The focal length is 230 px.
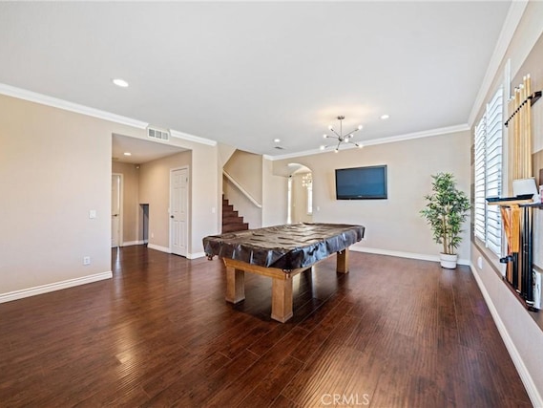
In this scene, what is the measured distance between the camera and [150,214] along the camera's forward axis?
6.67 m

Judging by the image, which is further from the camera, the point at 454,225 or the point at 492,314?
the point at 454,225

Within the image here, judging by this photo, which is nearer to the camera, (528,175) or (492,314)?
(528,175)

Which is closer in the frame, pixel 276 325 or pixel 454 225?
pixel 276 325

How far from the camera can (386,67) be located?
2.46 meters

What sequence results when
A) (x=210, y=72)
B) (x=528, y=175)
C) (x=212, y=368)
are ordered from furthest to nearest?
1. (x=210, y=72)
2. (x=212, y=368)
3. (x=528, y=175)

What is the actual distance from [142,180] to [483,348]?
782 cm

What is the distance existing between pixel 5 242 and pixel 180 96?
290 cm

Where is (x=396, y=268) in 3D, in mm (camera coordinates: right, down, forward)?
(2388, 1211, 4248)

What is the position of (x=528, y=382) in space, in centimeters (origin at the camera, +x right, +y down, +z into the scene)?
(173, 120, 145)

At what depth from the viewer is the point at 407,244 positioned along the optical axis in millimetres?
4979

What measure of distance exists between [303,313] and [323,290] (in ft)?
2.45

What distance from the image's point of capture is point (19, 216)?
324cm

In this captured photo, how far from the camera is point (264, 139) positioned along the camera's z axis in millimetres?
5384

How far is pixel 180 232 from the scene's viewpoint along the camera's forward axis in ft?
18.5

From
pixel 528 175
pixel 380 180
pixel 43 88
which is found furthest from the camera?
pixel 380 180

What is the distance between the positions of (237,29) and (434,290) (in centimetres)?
391

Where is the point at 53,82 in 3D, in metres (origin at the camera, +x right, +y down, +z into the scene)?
(-2.65, -1.49, 2.99)

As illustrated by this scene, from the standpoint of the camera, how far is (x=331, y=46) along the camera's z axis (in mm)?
2148

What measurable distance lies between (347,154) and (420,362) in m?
4.87

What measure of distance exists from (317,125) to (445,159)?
2708mm

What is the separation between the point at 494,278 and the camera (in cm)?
235

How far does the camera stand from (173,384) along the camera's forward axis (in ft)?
5.43
